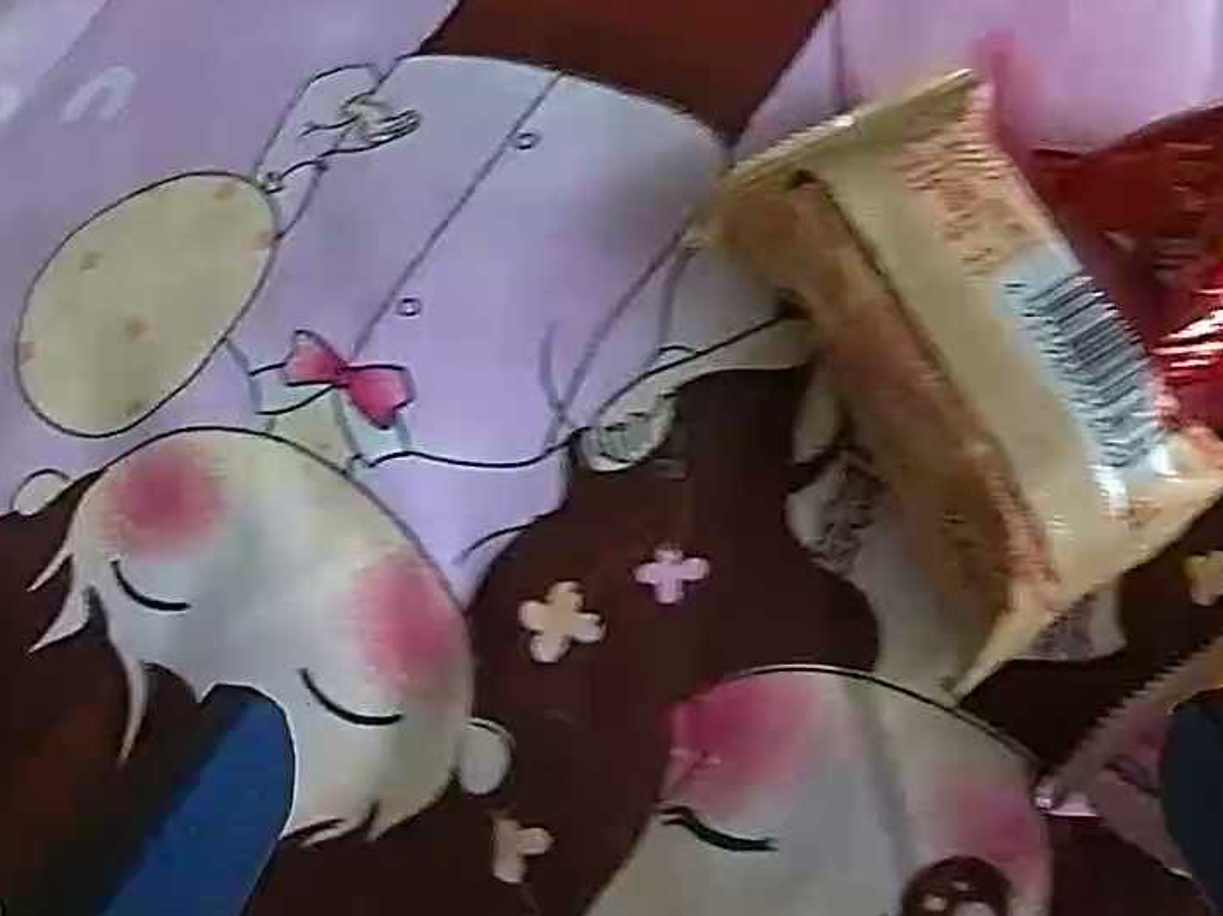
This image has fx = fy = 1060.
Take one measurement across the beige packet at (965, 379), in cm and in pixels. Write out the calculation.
Actual size ≈ 9.3 cm
Endpoints: (795, 137), (1108, 582)
Size in pixels = √((1108 − 795)² + (582 − 137)²) = 544 px
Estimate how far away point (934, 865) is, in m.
0.16
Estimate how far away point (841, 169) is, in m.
0.17
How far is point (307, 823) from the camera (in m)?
0.17
